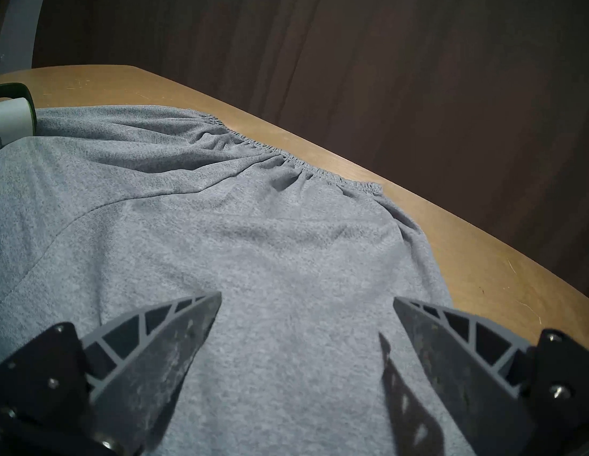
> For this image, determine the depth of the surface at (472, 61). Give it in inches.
28.6 in from the camera.
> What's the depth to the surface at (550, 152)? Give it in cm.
Looks like 68.0 cm.
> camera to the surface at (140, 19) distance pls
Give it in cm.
Depth: 120.5 cm.
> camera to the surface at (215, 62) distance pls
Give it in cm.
I'd estimate 112.8 cm.
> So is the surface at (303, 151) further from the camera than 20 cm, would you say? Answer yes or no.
yes
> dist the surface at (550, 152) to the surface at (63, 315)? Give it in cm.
Best guess: 114.0 cm.
